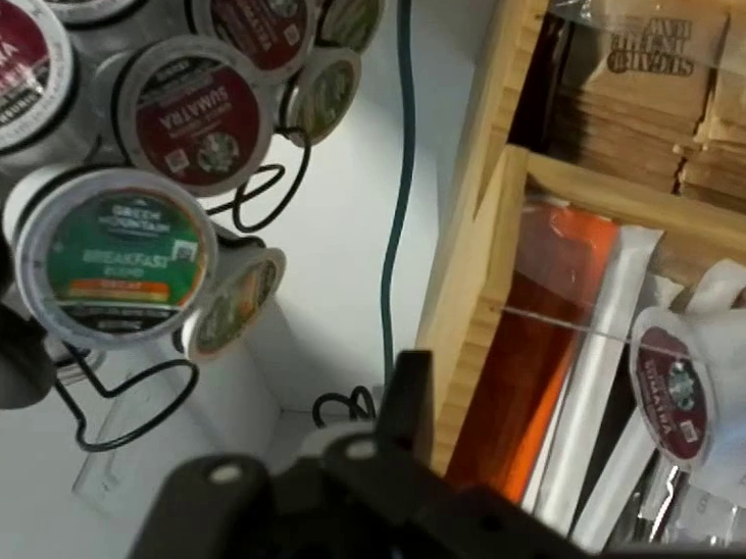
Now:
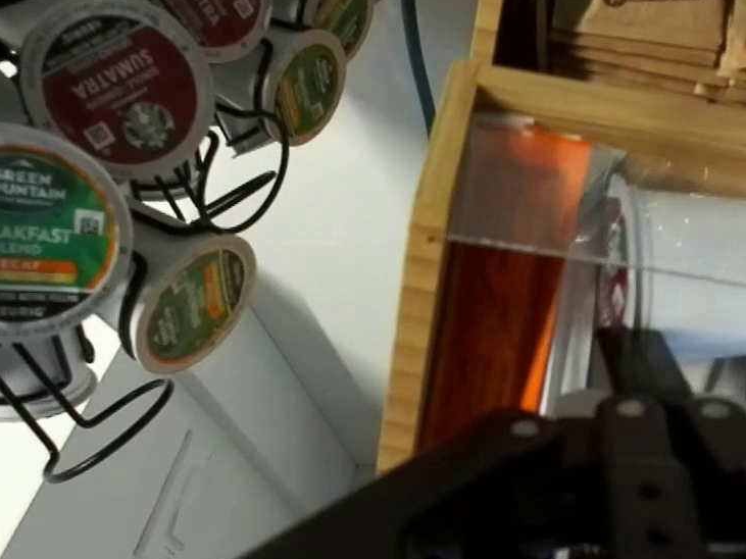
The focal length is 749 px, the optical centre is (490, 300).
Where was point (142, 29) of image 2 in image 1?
[222, 68]
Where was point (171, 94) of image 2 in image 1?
[239, 126]
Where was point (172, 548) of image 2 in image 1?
[109, 484]
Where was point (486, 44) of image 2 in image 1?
[510, 101]
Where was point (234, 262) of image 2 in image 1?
[269, 269]
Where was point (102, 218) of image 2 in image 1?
[195, 248]
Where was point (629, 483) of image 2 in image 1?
on the gripper
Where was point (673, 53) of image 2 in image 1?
[660, 118]
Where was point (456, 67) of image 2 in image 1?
[509, 155]
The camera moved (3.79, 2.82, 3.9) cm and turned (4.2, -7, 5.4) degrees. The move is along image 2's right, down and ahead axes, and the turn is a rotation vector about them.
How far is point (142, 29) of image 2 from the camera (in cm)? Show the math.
In image 1: (222, 68)
Lens distortion: small
Corrected for the turn = (222, 68) rotated by (-4.2, 7, -5.4) degrees = (308, 155)
Shift in x = 308 − 142 = 166 px
Pixels from centre = 308 − 490 = -182 px
Depth = (focal length × move right − pixels from centre × move ahead) / shift = (749 × 3.79 − (-182) × 3.9) / 166 = (2838.71 − (-709.8)) / 166 = 3548.51 / 166 = 21.4 cm
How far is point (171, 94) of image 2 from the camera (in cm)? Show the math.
In image 1: (239, 126)
Lens distortion: small
Corrected for the turn = (239, 126) rotated by (-4.2, 7, -5.4) degrees = (328, 207)
Shift in x = 328 − 171 = 157 px
Pixels from centre = 328 − 490 = -162 px
Depth = (focal length × move right − pixels from centre × move ahead) / shift = (749 × 3.79 − (-162) × 3.9) / 157 = (2838.71 − (-631.8)) / 157 = 3470.51 / 157 = 22.1 cm
